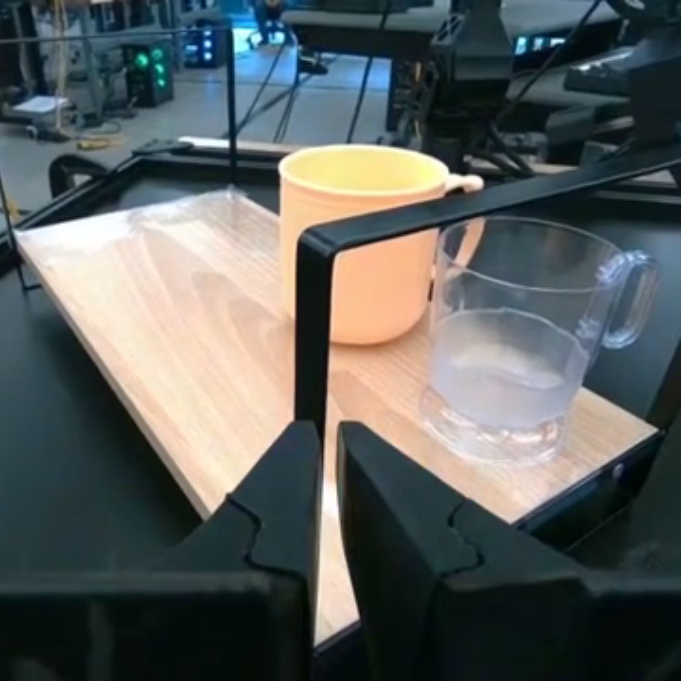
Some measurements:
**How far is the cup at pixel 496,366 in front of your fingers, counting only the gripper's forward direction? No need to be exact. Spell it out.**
Five inches

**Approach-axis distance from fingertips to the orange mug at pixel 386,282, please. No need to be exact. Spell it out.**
Eight inches

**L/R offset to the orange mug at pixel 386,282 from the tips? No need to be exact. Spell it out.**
Two inches right

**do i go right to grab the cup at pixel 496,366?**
Yes

